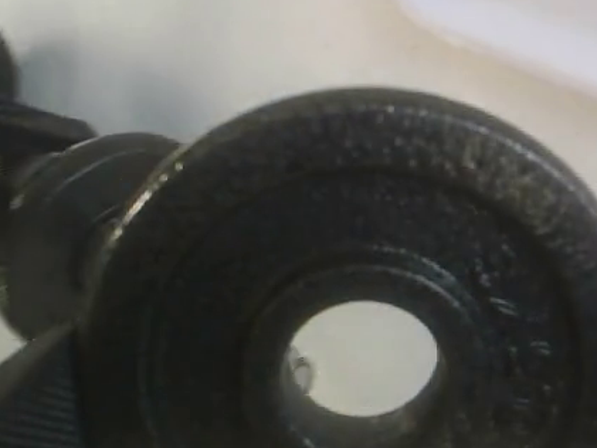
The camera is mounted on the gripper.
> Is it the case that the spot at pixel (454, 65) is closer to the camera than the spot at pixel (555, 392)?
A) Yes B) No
B
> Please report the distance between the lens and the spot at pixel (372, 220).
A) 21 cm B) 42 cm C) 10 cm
C
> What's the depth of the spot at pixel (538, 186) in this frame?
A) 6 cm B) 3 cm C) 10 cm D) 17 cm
C
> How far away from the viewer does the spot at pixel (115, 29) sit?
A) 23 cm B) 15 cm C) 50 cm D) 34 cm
D
